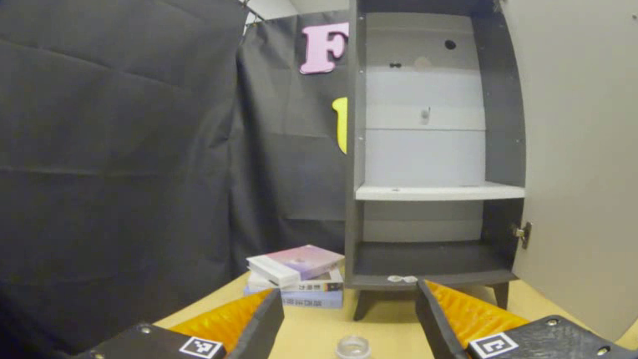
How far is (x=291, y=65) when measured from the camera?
1.158 meters

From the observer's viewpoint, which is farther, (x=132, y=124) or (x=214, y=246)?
(x=214, y=246)

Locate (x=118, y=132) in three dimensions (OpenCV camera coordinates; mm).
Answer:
(-640, -141, 660)

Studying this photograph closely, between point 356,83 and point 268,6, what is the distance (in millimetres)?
2125

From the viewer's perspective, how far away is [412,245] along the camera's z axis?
0.655 meters

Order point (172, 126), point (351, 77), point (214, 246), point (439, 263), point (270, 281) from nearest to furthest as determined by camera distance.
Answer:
point (351, 77) → point (439, 263) → point (270, 281) → point (172, 126) → point (214, 246)

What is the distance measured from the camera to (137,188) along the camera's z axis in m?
0.738

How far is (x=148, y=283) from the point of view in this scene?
729mm

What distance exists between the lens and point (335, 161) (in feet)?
3.450

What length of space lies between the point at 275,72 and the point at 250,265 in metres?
0.973

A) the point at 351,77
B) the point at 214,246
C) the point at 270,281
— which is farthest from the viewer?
the point at 214,246

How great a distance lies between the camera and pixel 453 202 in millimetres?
646

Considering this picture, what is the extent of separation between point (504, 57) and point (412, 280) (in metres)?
0.598

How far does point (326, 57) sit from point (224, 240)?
1053 mm

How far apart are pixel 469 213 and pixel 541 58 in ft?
1.590

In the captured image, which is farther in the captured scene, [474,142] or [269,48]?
[269,48]

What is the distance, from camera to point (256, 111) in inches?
44.07

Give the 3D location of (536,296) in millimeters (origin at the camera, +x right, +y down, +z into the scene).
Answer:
(531, 370, 445)

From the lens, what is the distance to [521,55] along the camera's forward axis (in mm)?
358

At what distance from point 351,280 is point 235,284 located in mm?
382

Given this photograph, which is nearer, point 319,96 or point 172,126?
point 172,126

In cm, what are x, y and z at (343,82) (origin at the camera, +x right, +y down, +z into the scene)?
(10.3, -47.6, 108.0)

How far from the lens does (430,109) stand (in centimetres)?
66.9
